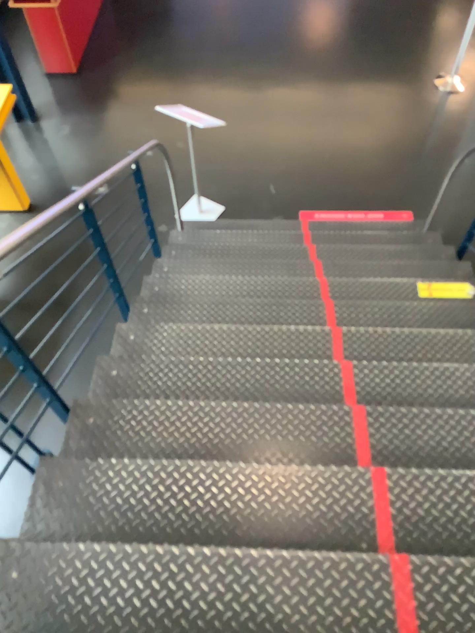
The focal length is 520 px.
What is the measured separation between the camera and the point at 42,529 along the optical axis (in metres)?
1.59

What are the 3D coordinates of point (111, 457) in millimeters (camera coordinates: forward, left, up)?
(1857, 446, -525)

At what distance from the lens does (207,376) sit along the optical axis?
2.34 m

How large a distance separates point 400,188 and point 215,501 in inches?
162

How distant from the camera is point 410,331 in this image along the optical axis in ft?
8.78

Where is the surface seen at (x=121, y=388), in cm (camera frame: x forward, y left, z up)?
(229, 50, -34)

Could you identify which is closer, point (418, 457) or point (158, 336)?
point (418, 457)

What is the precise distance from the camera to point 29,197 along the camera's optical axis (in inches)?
185

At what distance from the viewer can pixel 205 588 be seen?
142 centimetres

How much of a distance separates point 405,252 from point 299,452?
231 centimetres

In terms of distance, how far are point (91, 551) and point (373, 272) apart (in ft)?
8.22

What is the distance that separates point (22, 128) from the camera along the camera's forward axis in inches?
181

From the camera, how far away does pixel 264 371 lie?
93.0 inches

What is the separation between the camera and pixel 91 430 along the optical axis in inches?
78.9

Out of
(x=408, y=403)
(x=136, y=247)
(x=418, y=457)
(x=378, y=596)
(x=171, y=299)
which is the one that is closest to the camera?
(x=378, y=596)

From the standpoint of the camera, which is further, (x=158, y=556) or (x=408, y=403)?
(x=408, y=403)

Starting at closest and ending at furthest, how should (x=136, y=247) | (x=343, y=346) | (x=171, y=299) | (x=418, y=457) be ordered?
1. (x=418, y=457)
2. (x=343, y=346)
3. (x=171, y=299)
4. (x=136, y=247)

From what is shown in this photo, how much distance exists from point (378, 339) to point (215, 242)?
1750 mm

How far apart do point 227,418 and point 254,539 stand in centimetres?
56

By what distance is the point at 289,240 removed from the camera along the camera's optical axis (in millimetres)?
4004

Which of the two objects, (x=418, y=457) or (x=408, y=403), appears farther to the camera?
(x=408, y=403)

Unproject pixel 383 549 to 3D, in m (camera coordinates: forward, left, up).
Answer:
(1.47, -0.41, -0.67)

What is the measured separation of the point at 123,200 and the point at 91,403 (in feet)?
9.27
